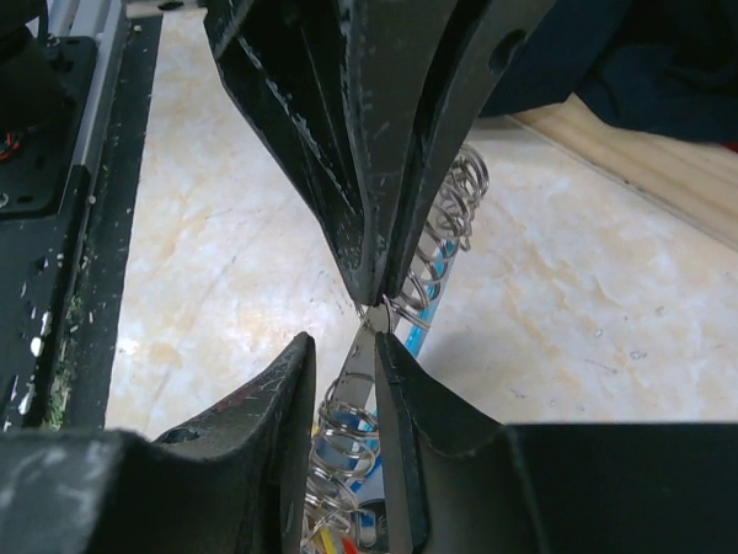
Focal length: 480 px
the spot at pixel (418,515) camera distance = 69 millimeters.
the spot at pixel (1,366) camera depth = 269 millimeters.
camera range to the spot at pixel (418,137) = 103 millimeters.
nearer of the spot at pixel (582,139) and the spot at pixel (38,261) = The spot at pixel (38,261).
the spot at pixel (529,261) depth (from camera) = 323 millimeters.
